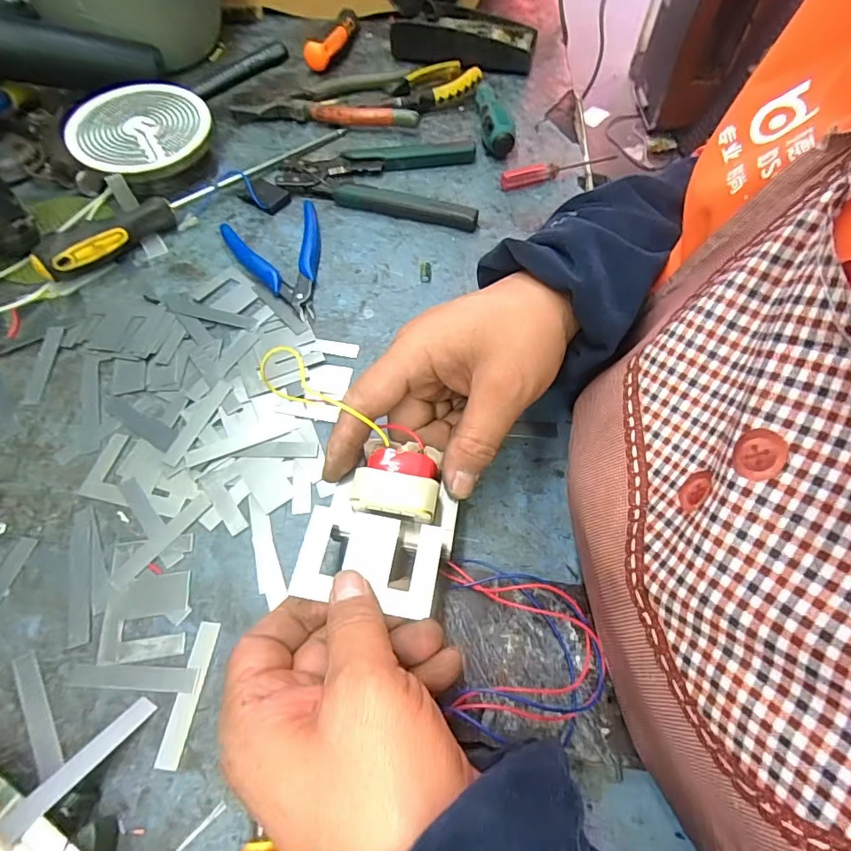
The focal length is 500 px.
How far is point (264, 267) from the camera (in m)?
0.40
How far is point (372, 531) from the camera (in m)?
0.24
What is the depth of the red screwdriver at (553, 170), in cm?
46.9
